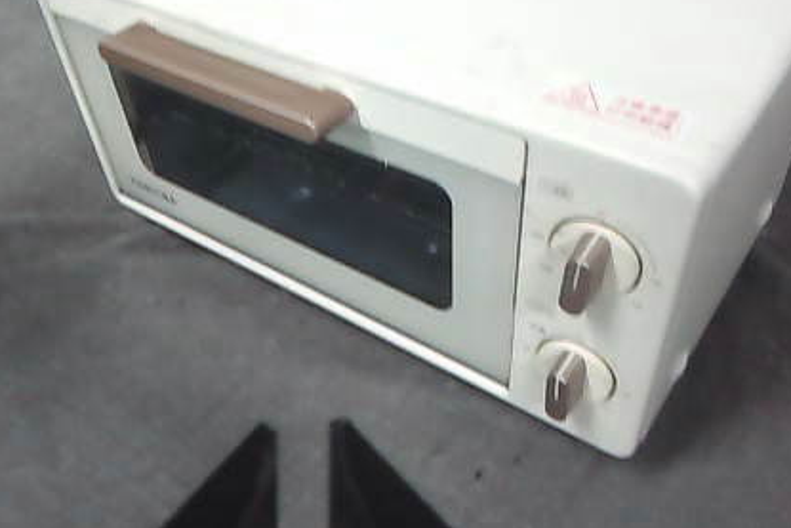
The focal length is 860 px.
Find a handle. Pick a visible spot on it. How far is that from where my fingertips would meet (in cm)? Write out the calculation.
Where the fingertips would meet: at (305, 451), depth ≈ 12.3 cm
Handle: at (304, 113), depth ≈ 36.3 cm
Ahead = object depth - fingertip depth = 36.3 - 12.3 = 24.0 cm
Right of the fingertips ≈ 0.1 cm
Down from the fingertips ≈ -8.5 cm
Total distance = sqrt(ahead^2 + right^2 + down^2) = sqrt(24.0^2 + 0.1^2 + (-8.5)^2) = 25.5 cm
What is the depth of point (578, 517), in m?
0.422
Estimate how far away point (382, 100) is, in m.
0.358
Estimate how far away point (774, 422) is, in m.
0.444
